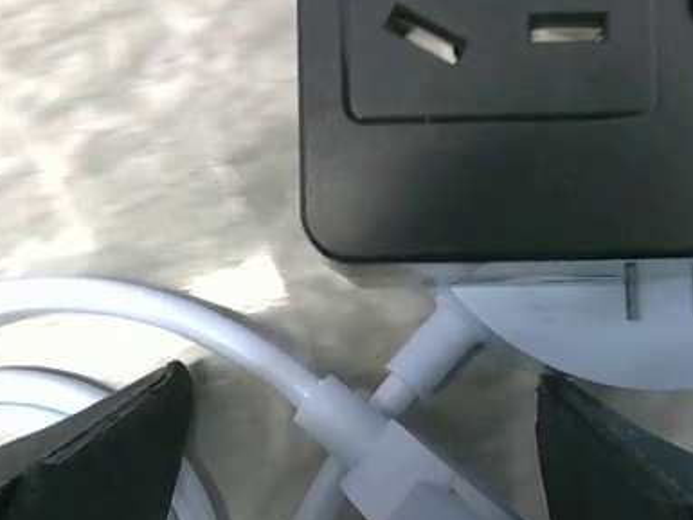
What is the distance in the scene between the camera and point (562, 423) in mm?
124

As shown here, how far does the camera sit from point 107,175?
0.524 ft

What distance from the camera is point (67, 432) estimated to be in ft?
0.348

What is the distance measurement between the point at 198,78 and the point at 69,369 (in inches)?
2.77

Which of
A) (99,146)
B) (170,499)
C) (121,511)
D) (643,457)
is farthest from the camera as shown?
(99,146)

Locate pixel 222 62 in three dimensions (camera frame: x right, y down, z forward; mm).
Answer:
(-27, -44, 161)

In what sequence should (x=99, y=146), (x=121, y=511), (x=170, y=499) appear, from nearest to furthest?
(x=121, y=511), (x=170, y=499), (x=99, y=146)

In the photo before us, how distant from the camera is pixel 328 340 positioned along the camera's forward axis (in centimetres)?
15.5

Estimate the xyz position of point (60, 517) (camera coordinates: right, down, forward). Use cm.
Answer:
(-3.8, 3.4, 9.3)

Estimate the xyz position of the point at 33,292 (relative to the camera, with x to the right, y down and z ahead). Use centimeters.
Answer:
(-6.6, 0.7, 15.2)

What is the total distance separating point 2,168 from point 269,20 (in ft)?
0.221

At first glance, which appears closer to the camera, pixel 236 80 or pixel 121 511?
pixel 121 511

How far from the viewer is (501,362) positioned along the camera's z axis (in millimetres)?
154

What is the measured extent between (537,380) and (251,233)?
71 mm

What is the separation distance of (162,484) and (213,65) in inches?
3.56

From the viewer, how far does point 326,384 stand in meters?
0.139

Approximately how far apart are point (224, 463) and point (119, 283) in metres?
0.045

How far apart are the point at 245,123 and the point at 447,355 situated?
0.223ft

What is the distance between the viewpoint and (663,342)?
126mm

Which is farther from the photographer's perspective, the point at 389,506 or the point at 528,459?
the point at 528,459

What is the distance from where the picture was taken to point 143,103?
16.1 cm

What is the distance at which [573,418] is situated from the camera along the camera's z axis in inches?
4.65

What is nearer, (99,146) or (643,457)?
(643,457)
